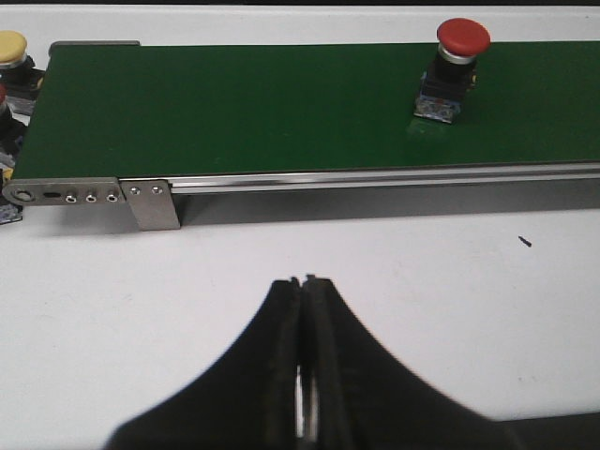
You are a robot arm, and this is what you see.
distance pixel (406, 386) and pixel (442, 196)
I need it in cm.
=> 37.7 centimeters
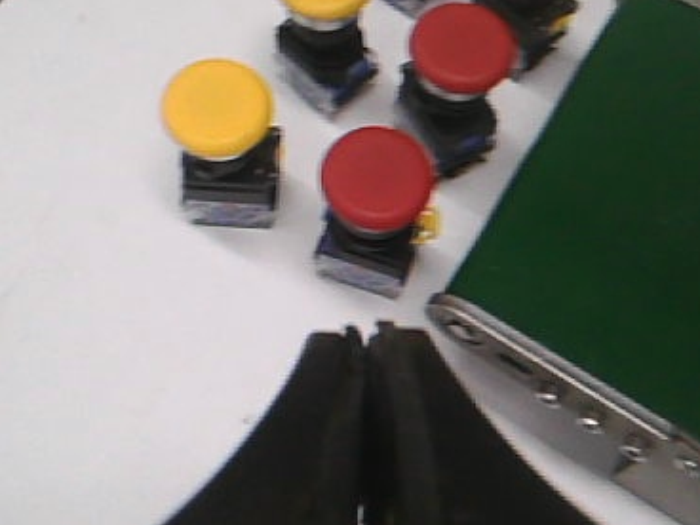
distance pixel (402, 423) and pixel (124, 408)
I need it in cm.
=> 27.5 centimeters
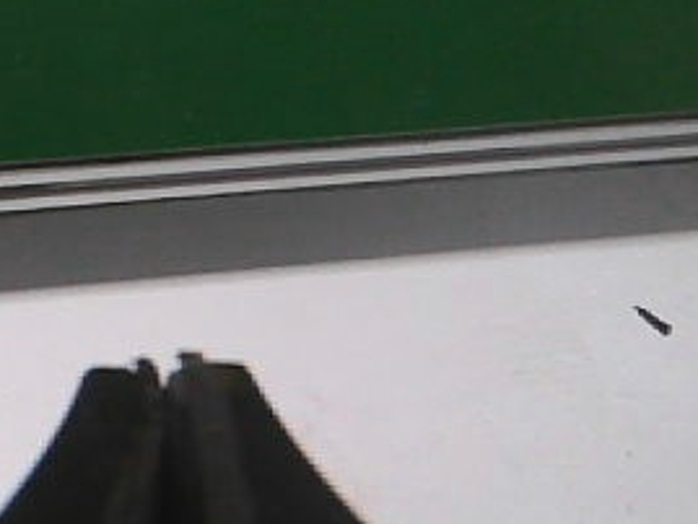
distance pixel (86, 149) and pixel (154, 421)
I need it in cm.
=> 23.3 centimeters
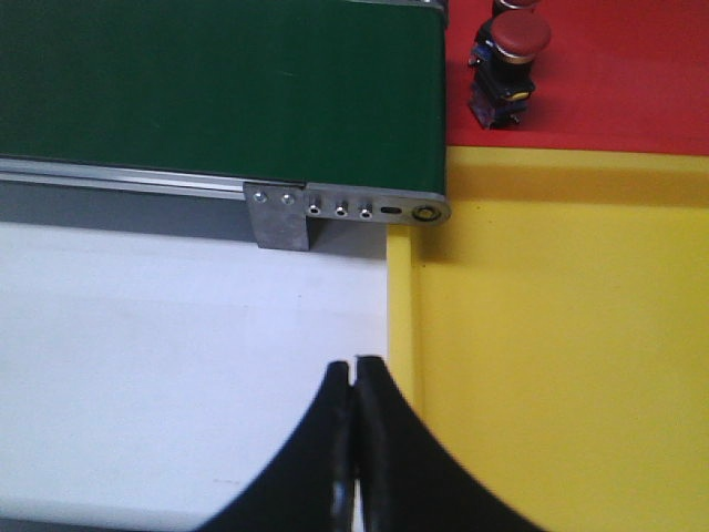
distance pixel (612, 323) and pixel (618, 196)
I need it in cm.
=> 9.1 centimeters
